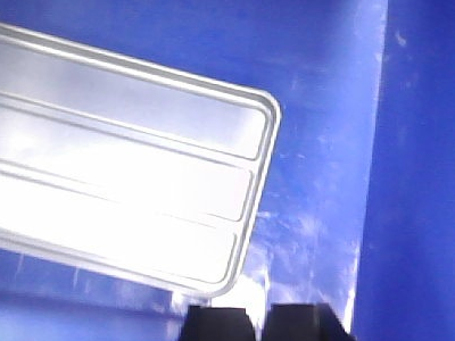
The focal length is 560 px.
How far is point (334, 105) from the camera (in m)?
0.370
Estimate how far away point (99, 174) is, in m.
0.366
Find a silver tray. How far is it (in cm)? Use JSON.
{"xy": [81, 152], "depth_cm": 36.1}
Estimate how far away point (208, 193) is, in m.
0.361
